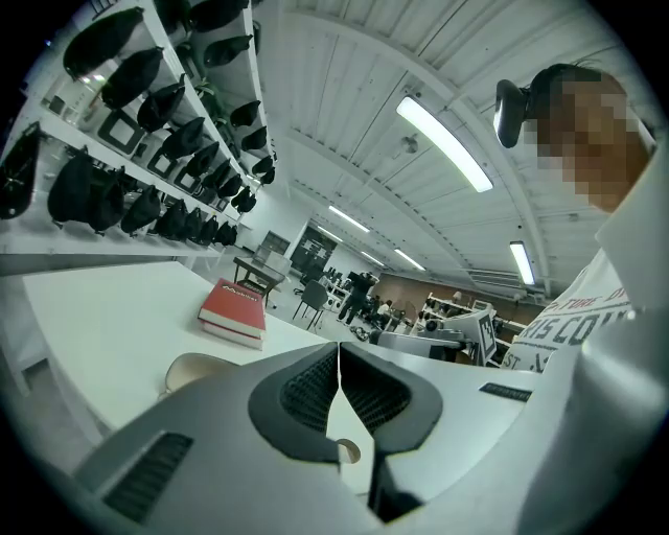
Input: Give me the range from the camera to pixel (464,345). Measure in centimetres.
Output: Approx. 15.2cm
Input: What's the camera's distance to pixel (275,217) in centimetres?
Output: Approx. 400.1cm
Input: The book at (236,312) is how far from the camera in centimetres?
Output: Approx. 37.2cm
